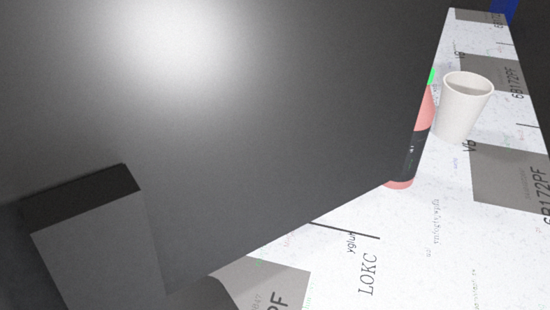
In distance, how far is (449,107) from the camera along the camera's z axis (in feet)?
2.23

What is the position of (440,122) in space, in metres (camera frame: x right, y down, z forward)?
(0.266, -0.052, 0.710)

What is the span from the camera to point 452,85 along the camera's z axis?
71.2cm

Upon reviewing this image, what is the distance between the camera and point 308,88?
11.87 inches

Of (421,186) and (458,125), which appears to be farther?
(458,125)

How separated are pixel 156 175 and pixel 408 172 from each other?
0.43 meters

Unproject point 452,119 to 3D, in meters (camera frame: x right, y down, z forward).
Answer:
(0.276, -0.055, 0.687)

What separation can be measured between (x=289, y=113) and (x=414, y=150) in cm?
33.4

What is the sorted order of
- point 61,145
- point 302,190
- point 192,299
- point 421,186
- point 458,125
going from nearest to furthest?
point 61,145
point 302,190
point 192,299
point 421,186
point 458,125

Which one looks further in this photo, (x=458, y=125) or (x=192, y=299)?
(x=458, y=125)

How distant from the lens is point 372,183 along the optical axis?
432 mm

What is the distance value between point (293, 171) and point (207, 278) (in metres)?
0.22

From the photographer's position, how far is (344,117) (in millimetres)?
344

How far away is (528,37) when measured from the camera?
2.50 m

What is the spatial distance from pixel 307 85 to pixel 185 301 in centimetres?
30.1

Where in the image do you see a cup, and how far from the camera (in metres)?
(460, 106), 0.665 metres

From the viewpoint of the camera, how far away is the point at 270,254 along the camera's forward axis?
0.54 metres

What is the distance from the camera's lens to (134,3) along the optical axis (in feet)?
0.66
